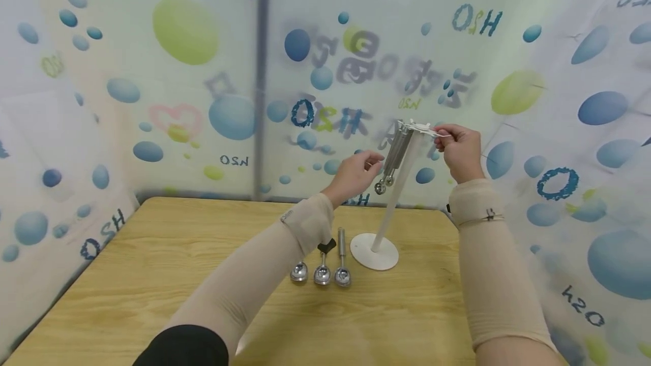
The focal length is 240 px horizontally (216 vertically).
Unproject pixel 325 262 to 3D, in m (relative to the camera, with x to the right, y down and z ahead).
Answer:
(-0.013, 0.223, 0.603)

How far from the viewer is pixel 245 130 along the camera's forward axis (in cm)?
64.3

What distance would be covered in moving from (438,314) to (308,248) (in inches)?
15.23

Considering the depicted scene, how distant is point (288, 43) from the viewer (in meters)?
0.531

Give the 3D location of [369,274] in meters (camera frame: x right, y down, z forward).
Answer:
(0.099, 0.256, 0.607)

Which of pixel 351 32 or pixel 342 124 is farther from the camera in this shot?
pixel 342 124

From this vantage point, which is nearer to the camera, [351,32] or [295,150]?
[351,32]

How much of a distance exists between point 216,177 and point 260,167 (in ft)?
0.438

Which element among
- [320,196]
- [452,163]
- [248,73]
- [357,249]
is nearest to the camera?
[320,196]

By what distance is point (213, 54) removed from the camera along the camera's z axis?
0.537 m

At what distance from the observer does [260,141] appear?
2.190 ft

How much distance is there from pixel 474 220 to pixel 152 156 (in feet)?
2.561

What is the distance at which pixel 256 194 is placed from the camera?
76.6cm

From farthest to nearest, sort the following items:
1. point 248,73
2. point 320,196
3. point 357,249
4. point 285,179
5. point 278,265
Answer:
point 285,179
point 357,249
point 248,73
point 320,196
point 278,265

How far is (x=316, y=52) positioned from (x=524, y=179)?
0.629 m

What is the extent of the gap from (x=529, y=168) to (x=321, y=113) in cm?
55.6

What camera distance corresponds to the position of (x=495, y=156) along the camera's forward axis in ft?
2.383

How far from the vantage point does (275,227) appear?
0.357 metres

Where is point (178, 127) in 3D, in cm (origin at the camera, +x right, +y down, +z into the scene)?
(-39.4, -15.8, 62.6)

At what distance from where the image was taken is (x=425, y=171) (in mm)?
826

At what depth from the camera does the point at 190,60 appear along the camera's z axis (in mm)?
536

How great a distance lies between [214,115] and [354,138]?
1.267 ft

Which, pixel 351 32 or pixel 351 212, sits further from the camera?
pixel 351 212
